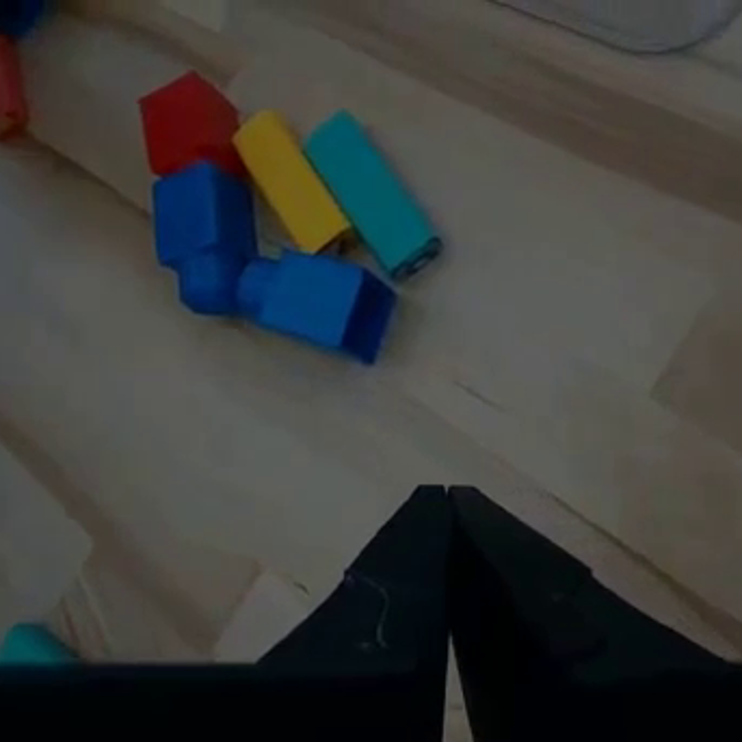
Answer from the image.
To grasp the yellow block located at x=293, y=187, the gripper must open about 23 mm.
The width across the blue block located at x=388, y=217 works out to 25 mm.
